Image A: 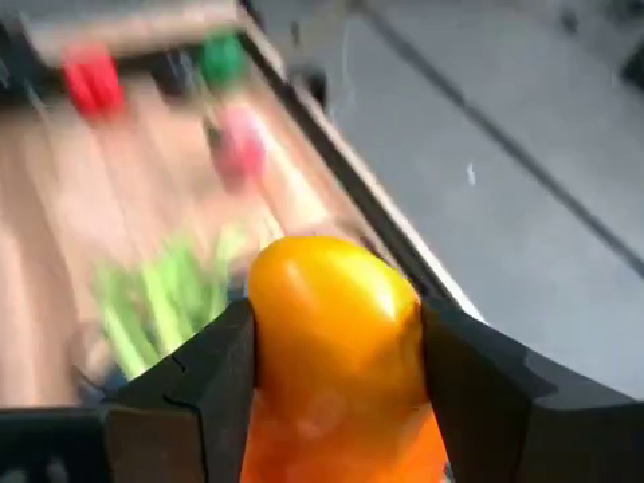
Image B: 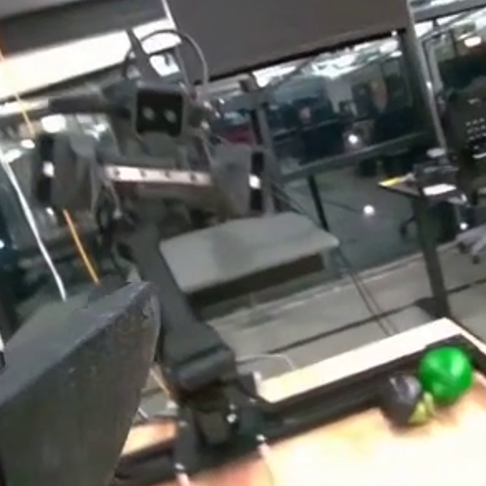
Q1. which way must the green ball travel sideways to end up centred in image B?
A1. left

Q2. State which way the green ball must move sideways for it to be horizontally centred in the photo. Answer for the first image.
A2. right

